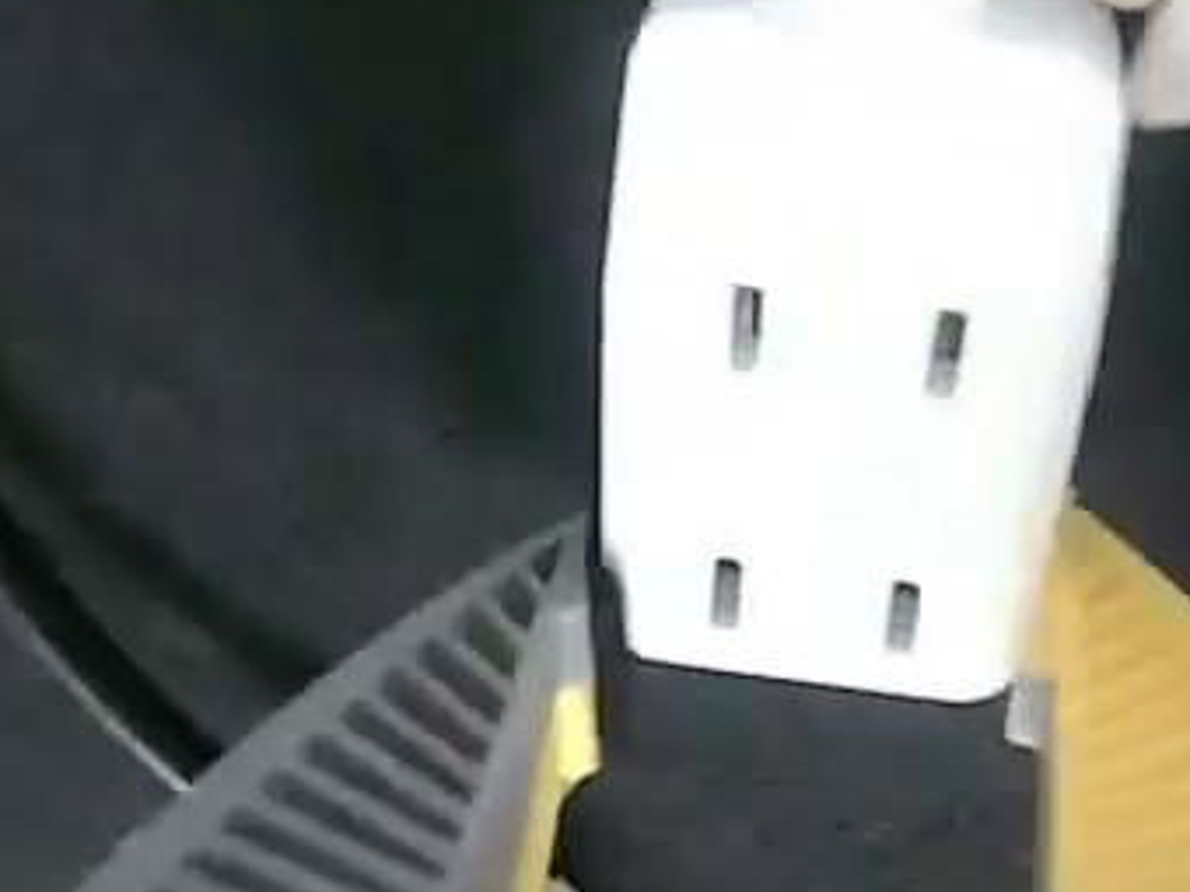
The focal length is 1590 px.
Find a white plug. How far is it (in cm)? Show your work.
Location: (873, 106)
Edge pixels: (610, 228), (1107, 288)
Span in pixels = √((1107 − 610)² + (288 − 228)²) = 501 px
Real span ≈ 2.9 cm
Distance = focal length × real span ÷ span in pixels = 1590 × 2.9 ÷ 501 = 9.2 cm
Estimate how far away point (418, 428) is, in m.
0.12
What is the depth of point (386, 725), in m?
0.10
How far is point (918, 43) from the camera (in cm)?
8.6
